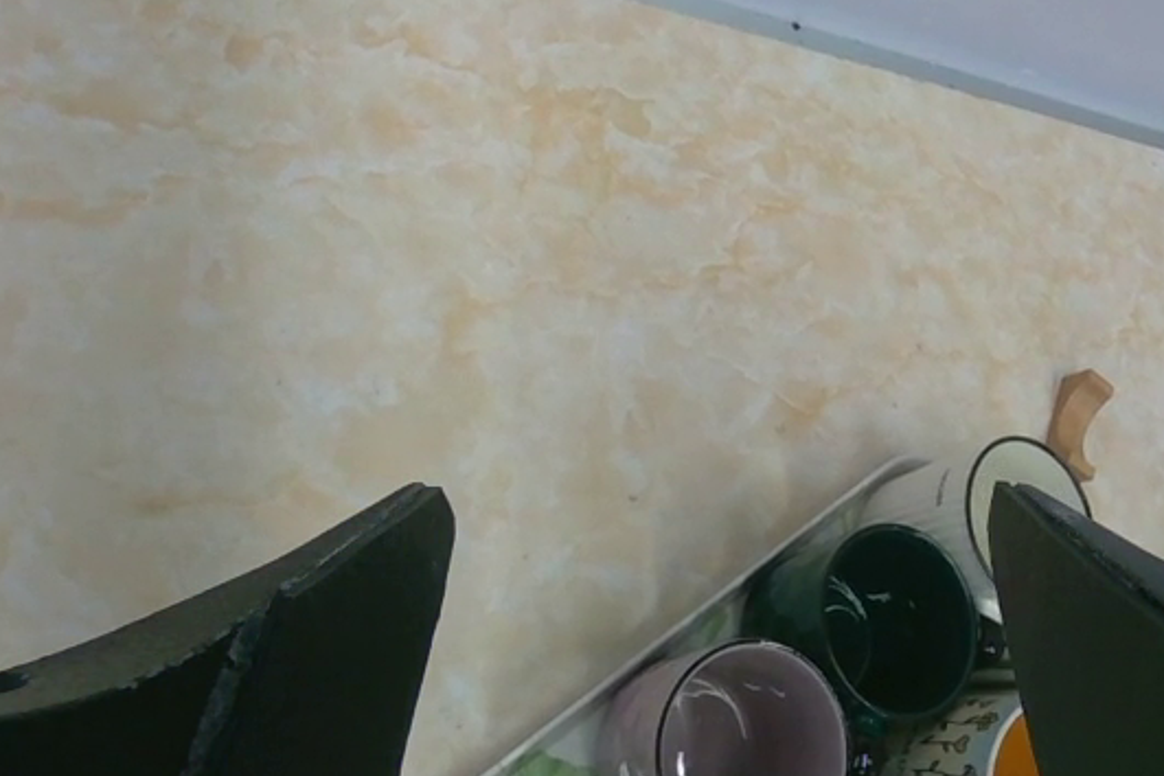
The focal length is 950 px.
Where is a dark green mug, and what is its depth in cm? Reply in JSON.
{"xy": [866, 603], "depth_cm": 50.5}
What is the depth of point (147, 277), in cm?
40.7
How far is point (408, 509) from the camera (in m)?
0.130
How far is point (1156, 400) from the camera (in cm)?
70.7
